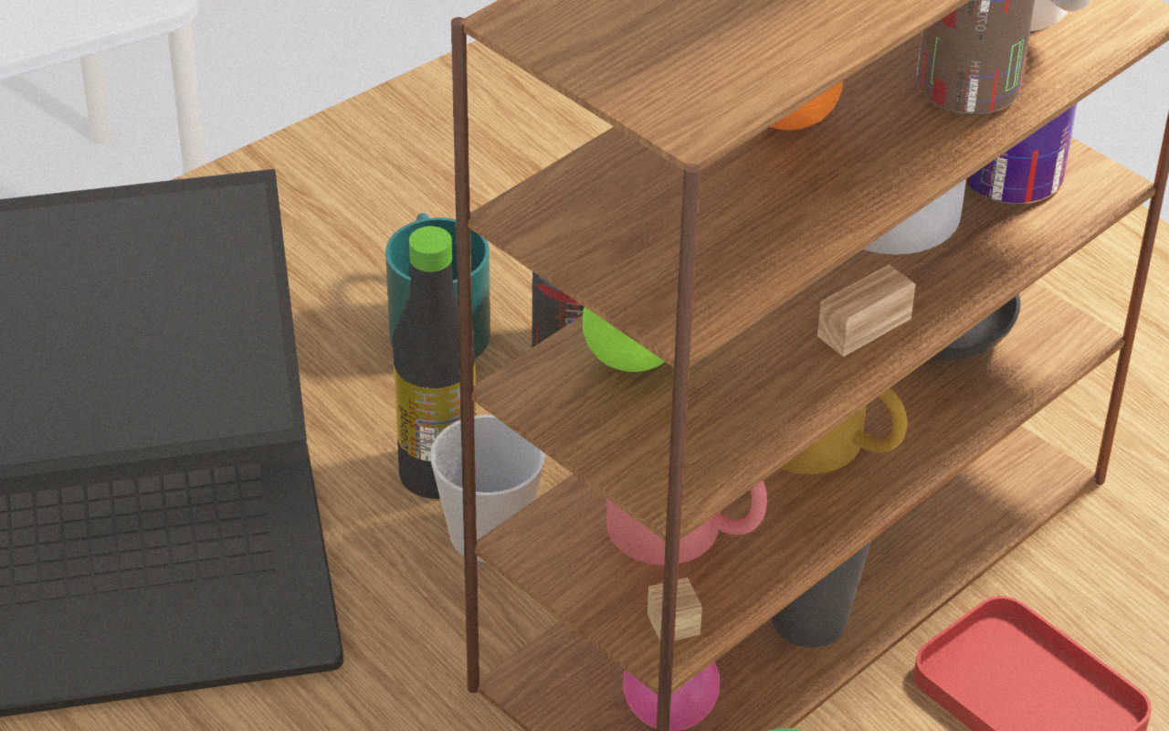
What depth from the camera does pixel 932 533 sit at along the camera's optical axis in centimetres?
200.1

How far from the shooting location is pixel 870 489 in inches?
72.22

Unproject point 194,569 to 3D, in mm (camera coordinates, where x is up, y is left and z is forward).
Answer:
(-149, 285, 1953)

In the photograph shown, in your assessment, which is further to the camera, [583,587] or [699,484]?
[583,587]

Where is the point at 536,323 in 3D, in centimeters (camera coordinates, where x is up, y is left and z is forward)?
(3.3, 3.8, 210.1)

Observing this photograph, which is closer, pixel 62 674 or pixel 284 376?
pixel 62 674

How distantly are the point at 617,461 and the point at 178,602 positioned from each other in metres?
0.436

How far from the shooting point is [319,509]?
6.620ft

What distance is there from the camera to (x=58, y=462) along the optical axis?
2.026m

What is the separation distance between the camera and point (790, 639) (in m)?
1.917

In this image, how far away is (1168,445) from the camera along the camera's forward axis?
6.827 ft

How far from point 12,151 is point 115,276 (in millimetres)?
1616

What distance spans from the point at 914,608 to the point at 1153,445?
0.268 metres

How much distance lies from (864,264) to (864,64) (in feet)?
1.063

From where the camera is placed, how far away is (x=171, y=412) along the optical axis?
2035 millimetres

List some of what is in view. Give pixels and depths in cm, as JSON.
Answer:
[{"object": "tray", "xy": [1024, 675], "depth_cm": 190.3}, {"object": "laptop", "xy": [153, 448], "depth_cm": 203.7}]

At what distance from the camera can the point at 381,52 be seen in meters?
3.734

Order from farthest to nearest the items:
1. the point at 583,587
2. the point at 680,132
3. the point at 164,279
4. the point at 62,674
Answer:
the point at 164,279
the point at 62,674
the point at 583,587
the point at 680,132
